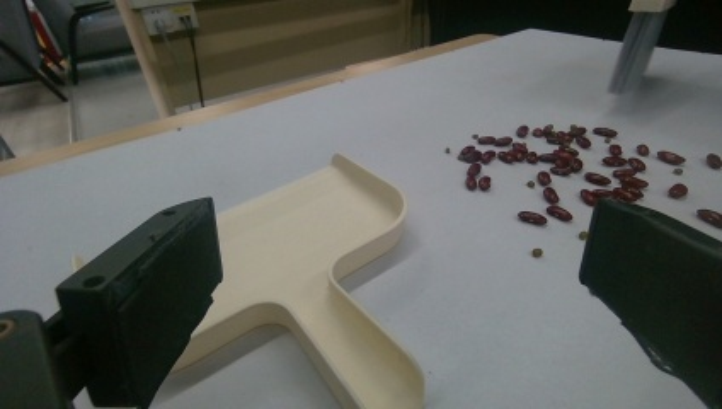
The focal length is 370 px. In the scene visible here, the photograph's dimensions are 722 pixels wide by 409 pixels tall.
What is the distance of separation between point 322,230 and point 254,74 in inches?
57.21

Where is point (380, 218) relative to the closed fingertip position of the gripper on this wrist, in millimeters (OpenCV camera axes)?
(2, 1, 117)

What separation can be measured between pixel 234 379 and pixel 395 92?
349 millimetres

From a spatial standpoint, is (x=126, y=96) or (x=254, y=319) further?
(x=126, y=96)

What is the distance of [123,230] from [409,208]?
0.187 m

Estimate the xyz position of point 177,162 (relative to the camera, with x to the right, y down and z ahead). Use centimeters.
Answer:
(-15.6, -3.6, 31.3)

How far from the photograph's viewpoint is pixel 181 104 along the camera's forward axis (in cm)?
142.0

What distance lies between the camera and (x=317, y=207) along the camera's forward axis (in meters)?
0.247

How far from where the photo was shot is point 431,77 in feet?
1.515

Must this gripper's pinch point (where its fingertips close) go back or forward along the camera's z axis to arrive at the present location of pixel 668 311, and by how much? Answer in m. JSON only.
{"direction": "back", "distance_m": 0.044}

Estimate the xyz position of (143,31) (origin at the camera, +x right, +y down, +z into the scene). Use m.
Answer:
(-0.752, -0.600, 1.269)

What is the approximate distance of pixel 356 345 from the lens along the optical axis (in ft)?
0.531

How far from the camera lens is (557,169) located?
266 millimetres

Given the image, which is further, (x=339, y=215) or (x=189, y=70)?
(x=189, y=70)

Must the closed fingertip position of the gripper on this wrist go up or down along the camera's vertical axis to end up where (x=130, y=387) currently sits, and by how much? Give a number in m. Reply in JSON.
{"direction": "down", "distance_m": 0.022}

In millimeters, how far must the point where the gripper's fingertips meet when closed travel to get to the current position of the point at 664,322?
67

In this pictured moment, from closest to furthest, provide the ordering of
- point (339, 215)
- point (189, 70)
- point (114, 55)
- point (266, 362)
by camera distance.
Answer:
point (266, 362) < point (339, 215) < point (189, 70) < point (114, 55)

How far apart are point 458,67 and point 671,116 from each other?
9.55 inches

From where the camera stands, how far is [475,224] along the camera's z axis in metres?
0.228

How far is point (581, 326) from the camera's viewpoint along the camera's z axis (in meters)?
0.165

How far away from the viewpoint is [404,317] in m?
0.174

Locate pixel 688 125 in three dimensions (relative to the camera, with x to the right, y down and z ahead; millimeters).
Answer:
(281, -68, 315)

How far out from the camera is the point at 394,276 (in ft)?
0.643

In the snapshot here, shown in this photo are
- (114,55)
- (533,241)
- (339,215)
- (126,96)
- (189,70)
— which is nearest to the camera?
(533,241)

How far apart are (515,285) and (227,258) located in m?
0.157

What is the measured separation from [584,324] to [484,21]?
1.315 metres
